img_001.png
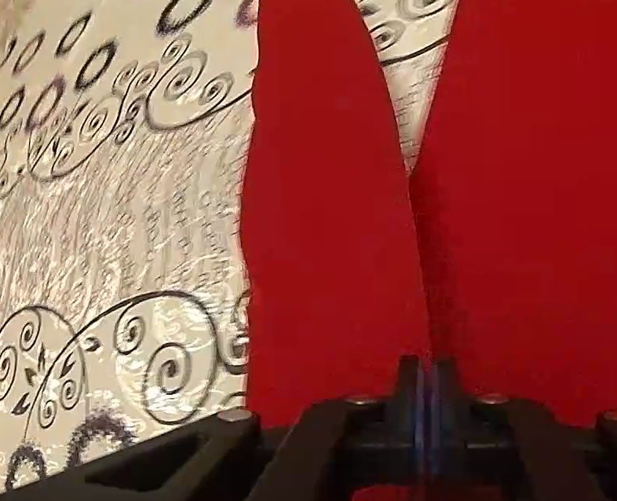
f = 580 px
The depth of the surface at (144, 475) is 3.0 in.
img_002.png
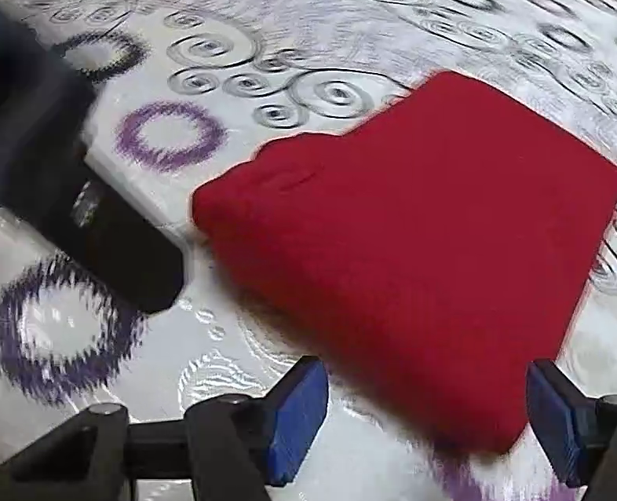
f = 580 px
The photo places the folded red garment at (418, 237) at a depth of 8.8 in.
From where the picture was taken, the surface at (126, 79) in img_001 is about 15.8 in away.
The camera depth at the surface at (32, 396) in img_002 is 7.2 in.
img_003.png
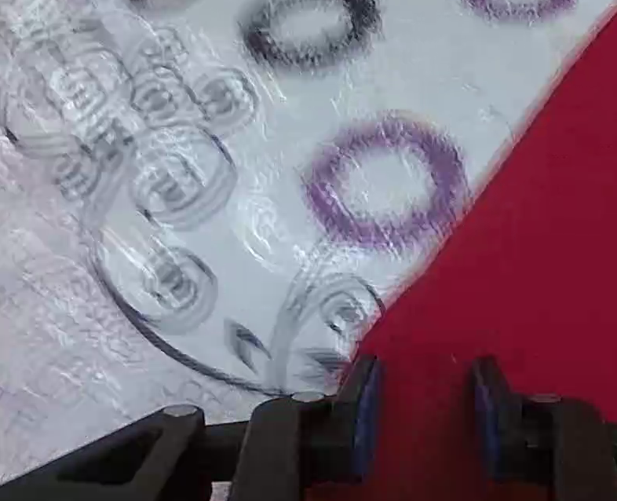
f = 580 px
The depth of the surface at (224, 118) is 10.0 in.
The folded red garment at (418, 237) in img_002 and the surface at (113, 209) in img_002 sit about 5.8 in from each other.
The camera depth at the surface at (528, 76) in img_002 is 16.7 in.
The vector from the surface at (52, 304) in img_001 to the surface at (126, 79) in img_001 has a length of 6.7 in.
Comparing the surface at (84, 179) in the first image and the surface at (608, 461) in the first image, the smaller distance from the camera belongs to the surface at (608, 461) in the first image.
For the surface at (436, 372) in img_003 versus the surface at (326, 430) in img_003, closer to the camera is the surface at (326, 430) in img_003.
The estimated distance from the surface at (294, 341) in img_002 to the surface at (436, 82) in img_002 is 7.1 in.
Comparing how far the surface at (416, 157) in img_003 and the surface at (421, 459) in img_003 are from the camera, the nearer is the surface at (421, 459) in img_003.
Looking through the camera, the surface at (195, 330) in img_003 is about 8.1 in away.
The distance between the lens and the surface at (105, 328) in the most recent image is 8.5 in.
